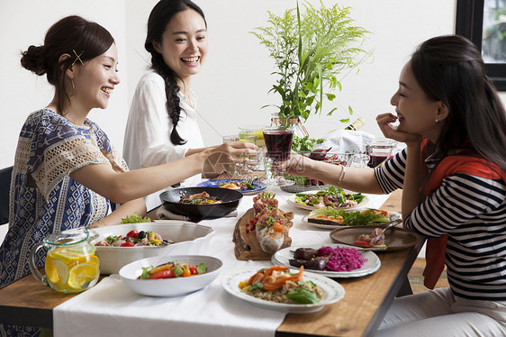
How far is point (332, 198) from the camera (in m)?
2.135
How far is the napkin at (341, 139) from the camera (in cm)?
286.3
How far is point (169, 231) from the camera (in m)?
1.448
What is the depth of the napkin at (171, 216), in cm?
190.2
